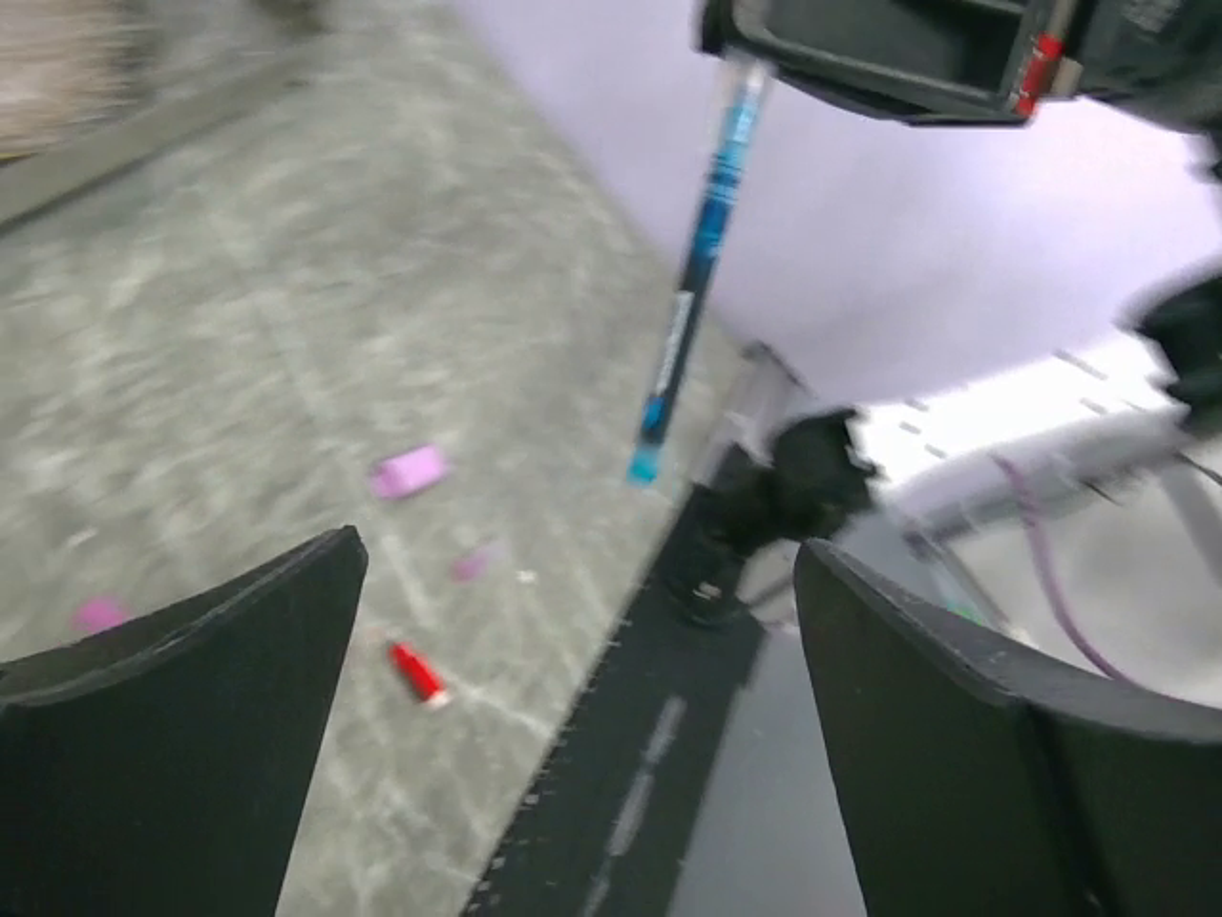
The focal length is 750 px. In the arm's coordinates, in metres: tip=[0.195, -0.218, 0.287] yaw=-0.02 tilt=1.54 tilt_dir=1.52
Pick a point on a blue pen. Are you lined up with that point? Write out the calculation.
Blue pen: pixel (753, 75)
Going straight down, the gripper lands at: (203, 796)
Offset right in the image ≈ 0.011 m
Offset up in the image ≈ 0.123 m
Image right, in the arm's axes = (cos(yaw), sin(yaw)) = (cos(-0.02), sin(-0.02)) = (1.000, -0.020)
Image up, in the arm's axes = (-sin(yaw), cos(yaw)) = (0.020, 1.000)
Move = offset right · image right + offset up · image up = 0.011 · (1.000, -0.020) + 0.123 · (0.020, 1.000) = (0.013, 0.123) m
New position = tip + move = (0.195, -0.218) + (0.013, 0.123) = (0.208, -0.095) m
Distance to move = √(0.013² + 0.123²) = 0.124 m
Lined up (within 0.02 m)? 0.124 ≥ 0.02, so no
